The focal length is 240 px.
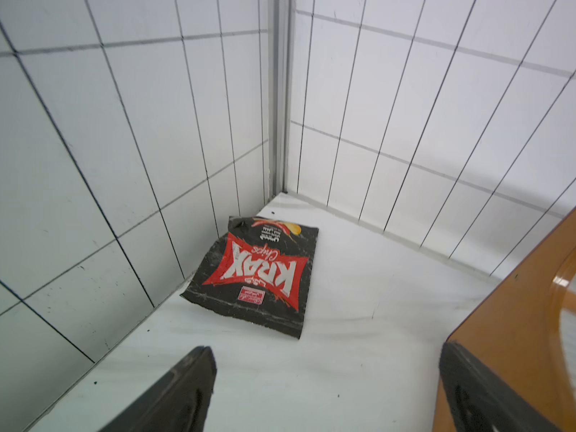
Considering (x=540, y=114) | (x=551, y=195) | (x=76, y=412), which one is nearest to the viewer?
(x=76, y=412)

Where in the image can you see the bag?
(258, 273)

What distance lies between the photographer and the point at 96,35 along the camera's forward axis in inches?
8.78

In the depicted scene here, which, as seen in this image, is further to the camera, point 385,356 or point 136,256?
point 136,256

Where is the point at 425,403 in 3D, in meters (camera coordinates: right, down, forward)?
(0.159, 0.203, 0.261)

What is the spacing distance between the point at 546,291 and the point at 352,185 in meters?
0.33

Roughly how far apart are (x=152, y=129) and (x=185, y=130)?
4.5cm

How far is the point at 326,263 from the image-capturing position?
15.73 inches

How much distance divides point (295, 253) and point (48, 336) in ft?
0.93

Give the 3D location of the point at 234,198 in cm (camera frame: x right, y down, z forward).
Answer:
(-9.6, -3.1, 47.1)

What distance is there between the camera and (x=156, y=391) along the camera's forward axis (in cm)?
7.7

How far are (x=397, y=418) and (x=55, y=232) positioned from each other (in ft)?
1.26

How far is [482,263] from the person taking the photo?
1.345 feet

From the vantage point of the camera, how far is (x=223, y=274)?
348mm

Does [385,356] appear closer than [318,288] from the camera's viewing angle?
Yes

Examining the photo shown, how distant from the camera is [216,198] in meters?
0.43

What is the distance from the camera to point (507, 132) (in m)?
0.31

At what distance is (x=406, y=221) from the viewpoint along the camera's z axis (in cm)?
44.8
